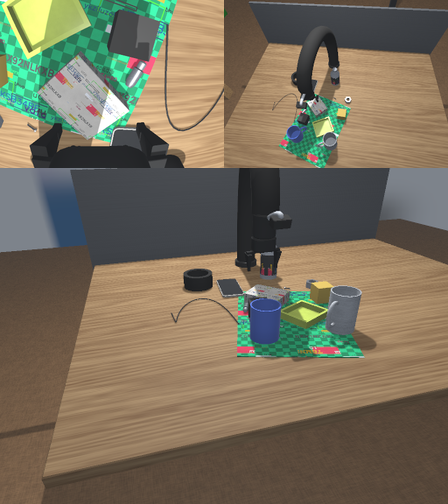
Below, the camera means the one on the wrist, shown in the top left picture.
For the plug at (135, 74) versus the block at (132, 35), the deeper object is the plug.
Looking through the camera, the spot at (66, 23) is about 227 mm away.
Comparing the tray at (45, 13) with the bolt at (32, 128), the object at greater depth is the bolt.
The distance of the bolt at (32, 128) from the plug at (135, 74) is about 220 mm.
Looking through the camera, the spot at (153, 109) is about 295 mm away.
